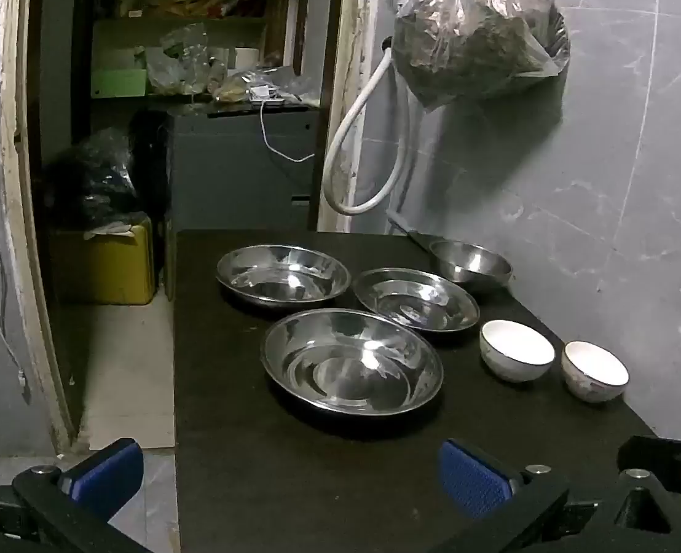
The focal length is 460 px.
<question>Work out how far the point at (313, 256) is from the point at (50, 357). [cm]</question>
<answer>83.1</answer>
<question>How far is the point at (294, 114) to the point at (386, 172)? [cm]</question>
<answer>44.9</answer>
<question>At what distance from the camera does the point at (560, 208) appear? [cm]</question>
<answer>57.9</answer>
